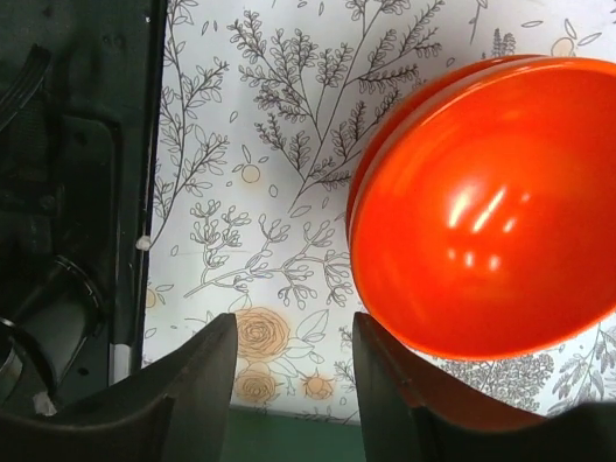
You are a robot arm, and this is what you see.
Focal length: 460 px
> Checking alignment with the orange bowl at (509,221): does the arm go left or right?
right
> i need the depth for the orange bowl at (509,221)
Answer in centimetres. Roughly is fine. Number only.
19
